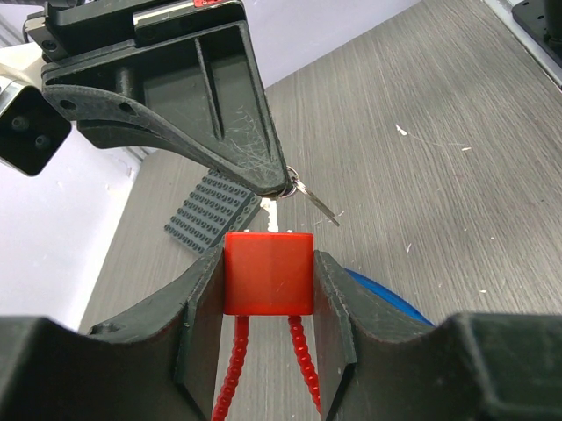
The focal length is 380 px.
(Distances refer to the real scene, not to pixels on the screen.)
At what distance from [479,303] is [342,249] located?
14.1cm

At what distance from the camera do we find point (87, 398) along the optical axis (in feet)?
0.15

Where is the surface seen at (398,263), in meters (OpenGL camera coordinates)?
(0.110, -0.050, -0.357)

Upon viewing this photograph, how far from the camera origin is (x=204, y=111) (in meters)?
0.17

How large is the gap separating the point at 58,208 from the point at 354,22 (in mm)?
626

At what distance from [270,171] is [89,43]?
0.11 m

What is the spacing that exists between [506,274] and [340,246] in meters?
0.16

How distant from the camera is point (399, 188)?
40.9cm

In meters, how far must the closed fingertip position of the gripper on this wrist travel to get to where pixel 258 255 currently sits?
0.01

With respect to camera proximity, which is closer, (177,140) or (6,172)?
(177,140)

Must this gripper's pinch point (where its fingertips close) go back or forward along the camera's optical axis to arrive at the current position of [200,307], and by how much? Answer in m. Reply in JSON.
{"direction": "back", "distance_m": 0.053}

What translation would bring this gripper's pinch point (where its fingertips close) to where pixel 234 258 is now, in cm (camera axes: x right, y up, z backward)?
(-1.1, 0.1, 1.3)

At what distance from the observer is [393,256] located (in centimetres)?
36.4

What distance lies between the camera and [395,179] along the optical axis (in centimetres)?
42.0

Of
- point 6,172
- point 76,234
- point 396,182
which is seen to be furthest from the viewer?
point 76,234

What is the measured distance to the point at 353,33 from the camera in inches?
26.80

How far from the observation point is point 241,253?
0.14m

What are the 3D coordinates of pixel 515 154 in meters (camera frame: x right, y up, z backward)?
(0.219, 0.052, -0.356)

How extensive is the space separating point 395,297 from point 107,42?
286 mm

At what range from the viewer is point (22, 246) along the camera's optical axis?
601 millimetres

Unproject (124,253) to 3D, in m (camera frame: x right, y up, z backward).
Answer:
(-0.275, -0.076, -0.658)

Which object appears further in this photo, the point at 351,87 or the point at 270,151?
the point at 351,87

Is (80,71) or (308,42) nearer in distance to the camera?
(80,71)

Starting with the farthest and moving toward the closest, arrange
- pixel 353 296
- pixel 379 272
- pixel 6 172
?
pixel 6 172, pixel 379 272, pixel 353 296

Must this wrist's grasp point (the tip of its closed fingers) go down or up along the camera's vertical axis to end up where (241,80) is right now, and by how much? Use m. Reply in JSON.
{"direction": "up", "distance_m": 0.080}

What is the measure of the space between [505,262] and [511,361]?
0.32m

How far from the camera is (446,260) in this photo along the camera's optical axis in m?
0.33
